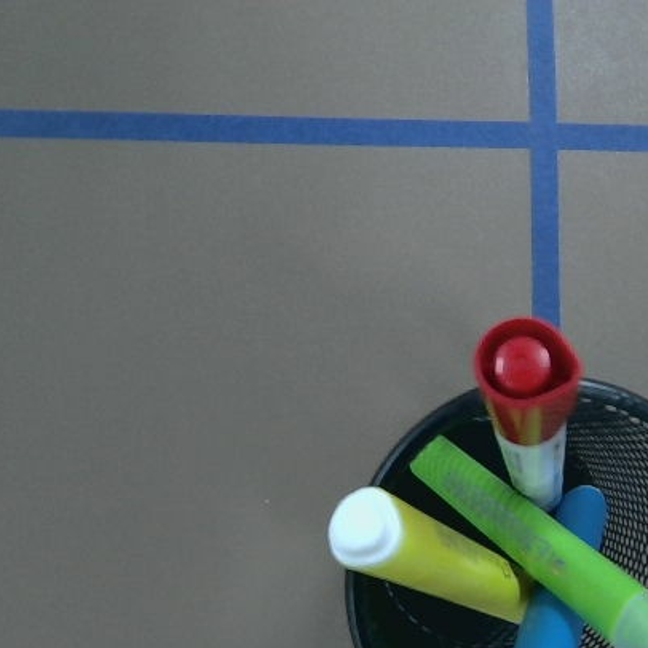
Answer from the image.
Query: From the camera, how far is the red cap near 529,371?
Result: That's 11.9 cm.
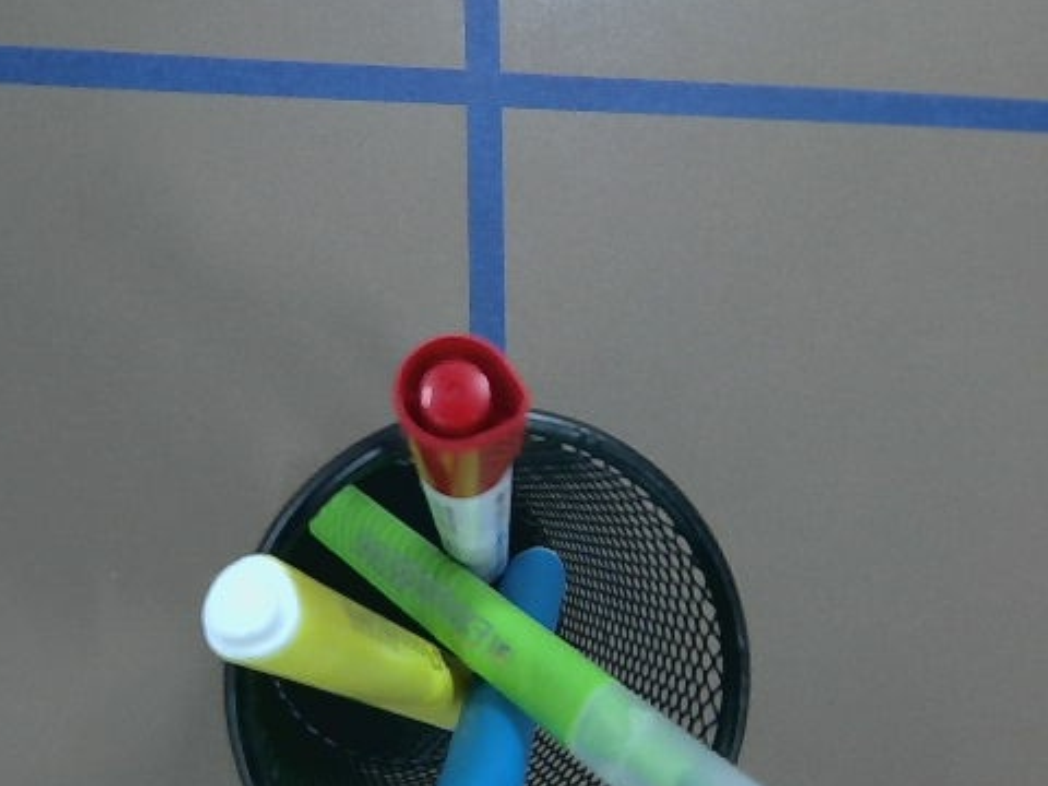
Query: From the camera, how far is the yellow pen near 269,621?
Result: That's 14.4 cm.
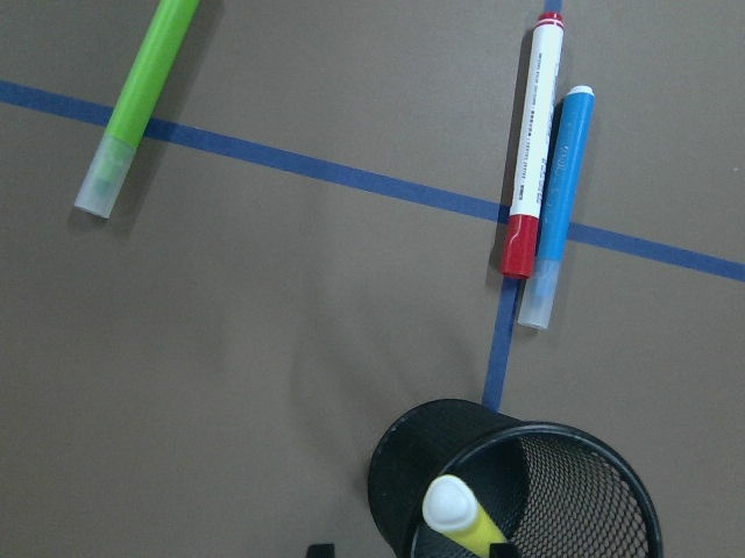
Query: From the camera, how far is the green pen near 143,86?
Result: That's 25.1 cm.
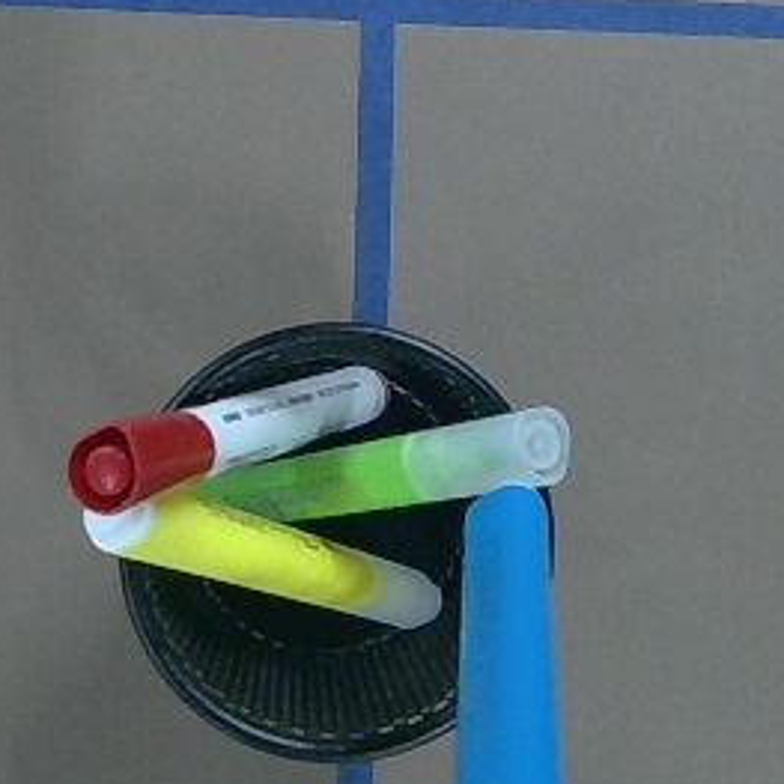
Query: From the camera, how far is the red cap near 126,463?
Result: That's 25.3 cm.
